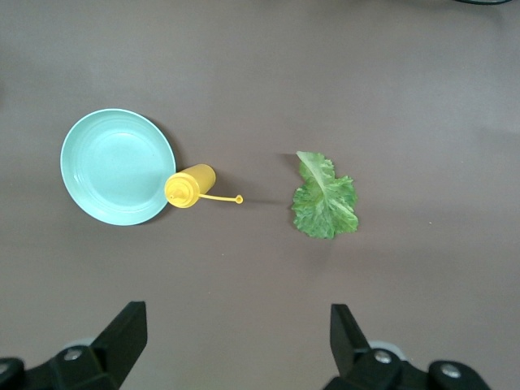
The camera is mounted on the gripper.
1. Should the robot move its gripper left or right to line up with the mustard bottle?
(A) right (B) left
(B)
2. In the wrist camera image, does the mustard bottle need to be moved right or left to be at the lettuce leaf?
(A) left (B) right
(B)
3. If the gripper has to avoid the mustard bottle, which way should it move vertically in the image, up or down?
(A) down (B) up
(A)
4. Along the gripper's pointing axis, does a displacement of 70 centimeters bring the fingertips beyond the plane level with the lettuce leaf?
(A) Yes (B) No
(A)
